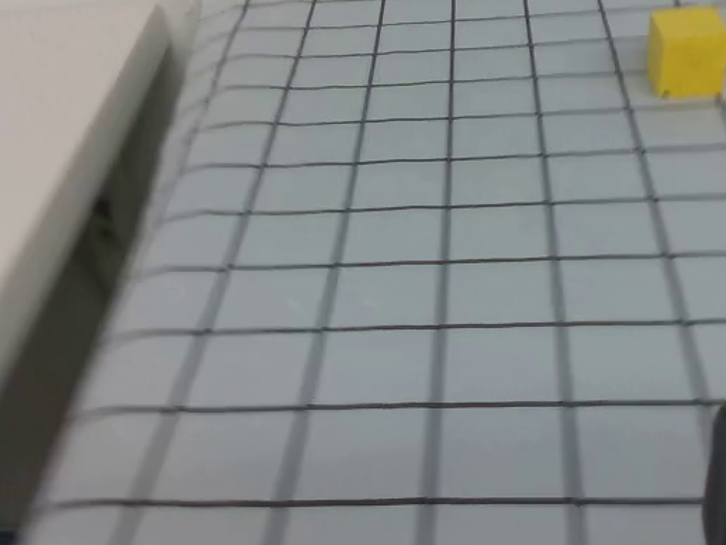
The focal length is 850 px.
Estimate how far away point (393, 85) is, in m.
0.50
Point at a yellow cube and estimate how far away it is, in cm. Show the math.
Location: (688, 49)
Edges: (688, 6), (688, 97)
Size in the image = 97 - 6 = 91 px
Real size ≈ 4.9 cm
Distance = focal length × real size / size in the image = 850 × 4.9 / 91 = 45.8 cm
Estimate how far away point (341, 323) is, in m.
0.35
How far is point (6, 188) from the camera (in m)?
0.45
